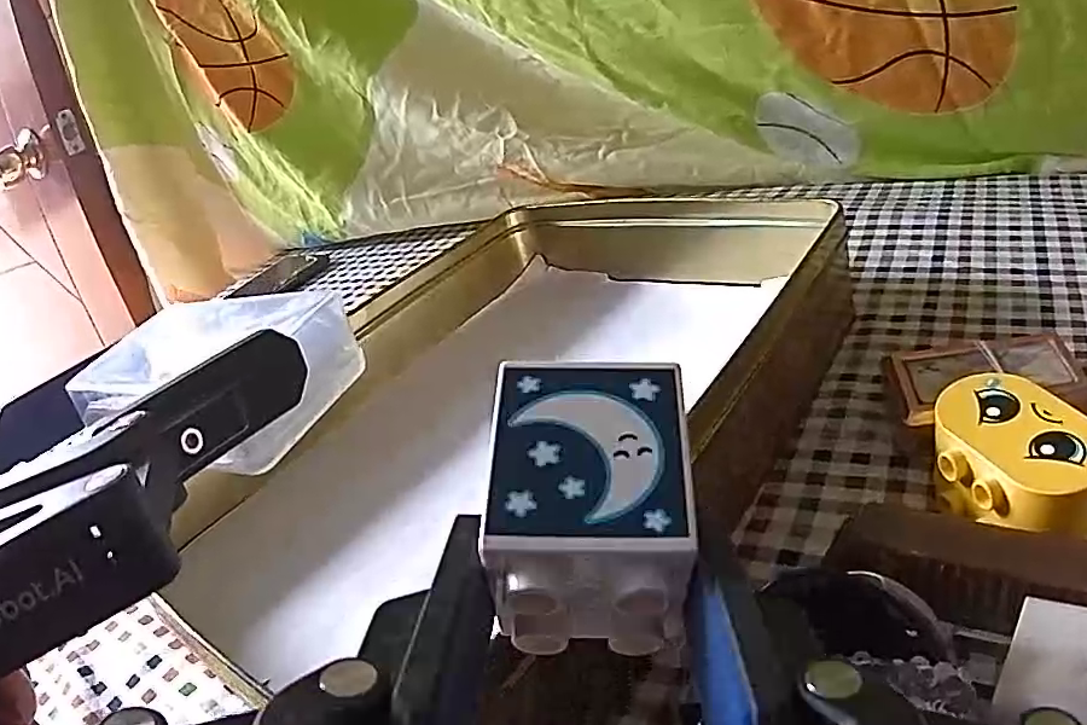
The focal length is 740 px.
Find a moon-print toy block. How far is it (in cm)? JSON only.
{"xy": [591, 492], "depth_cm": 10.7}
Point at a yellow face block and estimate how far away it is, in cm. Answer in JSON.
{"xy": [1021, 459], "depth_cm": 17.4}
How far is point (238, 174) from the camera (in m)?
0.626
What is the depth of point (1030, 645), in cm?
13.6
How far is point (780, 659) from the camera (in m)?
0.083
